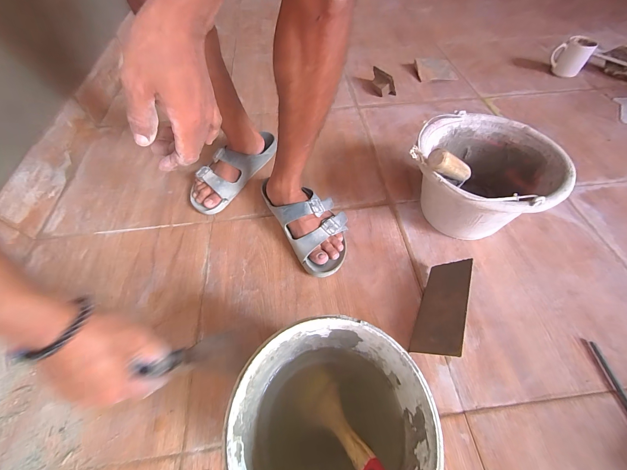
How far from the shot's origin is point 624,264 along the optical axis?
1.653 feet

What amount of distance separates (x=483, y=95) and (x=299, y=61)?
765 millimetres

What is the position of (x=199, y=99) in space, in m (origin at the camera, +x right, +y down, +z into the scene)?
(-0.104, -0.125, 0.255)

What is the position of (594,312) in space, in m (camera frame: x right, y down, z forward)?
(0.478, 0.132, 0.463)

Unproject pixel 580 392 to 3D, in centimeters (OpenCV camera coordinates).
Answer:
(39.1, 23.0, 39.9)

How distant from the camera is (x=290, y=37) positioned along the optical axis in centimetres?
35.0

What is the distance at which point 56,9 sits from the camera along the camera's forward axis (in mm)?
698

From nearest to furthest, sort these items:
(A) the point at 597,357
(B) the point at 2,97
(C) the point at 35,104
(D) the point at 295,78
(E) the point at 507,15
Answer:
1. (D) the point at 295,78
2. (A) the point at 597,357
3. (B) the point at 2,97
4. (C) the point at 35,104
5. (E) the point at 507,15

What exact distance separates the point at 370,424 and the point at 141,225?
22.33 inches

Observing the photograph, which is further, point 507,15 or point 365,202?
point 507,15

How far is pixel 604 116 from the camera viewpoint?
75.3 centimetres

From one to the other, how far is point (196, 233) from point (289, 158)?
262 mm

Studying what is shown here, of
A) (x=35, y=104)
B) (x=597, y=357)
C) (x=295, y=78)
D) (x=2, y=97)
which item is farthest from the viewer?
(x=35, y=104)

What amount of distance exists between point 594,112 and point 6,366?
1432 mm

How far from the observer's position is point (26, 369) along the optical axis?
438 mm

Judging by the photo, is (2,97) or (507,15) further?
(507,15)

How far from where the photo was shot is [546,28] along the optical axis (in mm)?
1200

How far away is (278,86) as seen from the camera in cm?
41.6

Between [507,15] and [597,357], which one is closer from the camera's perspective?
[597,357]

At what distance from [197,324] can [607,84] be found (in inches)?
51.41

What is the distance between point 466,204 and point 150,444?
58.7 cm

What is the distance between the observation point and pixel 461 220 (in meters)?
0.496

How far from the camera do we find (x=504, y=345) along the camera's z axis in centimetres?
44.0
